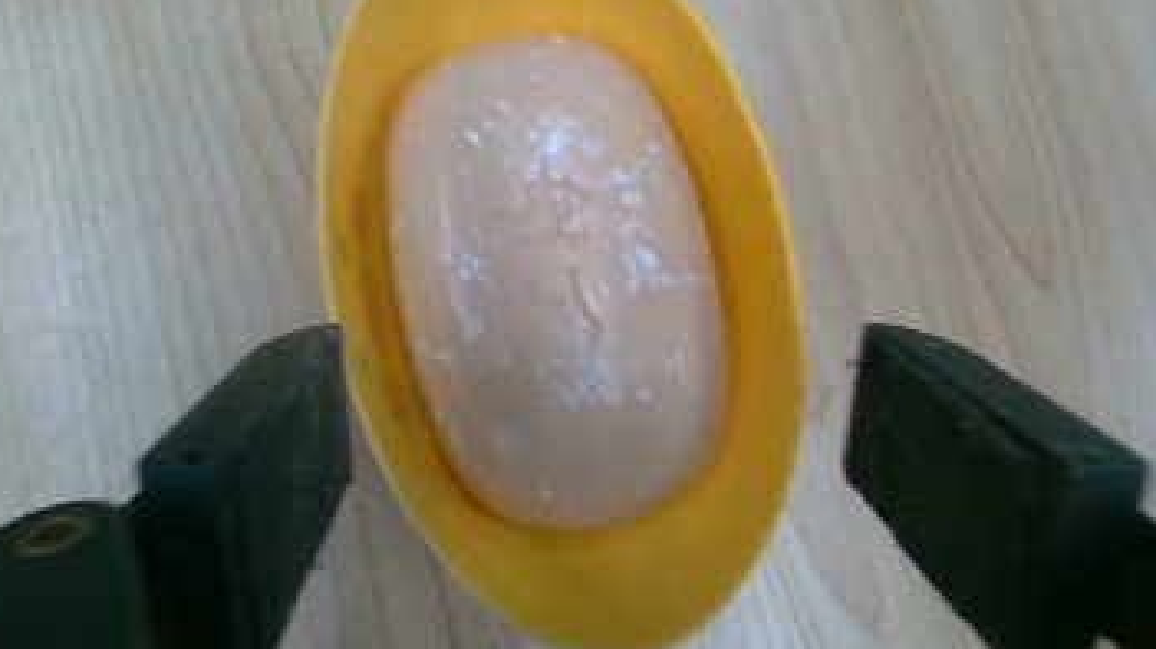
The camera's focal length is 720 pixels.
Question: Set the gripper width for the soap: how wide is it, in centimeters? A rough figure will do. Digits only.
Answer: 6

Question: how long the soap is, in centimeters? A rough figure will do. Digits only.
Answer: 9

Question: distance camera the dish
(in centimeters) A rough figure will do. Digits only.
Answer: 13

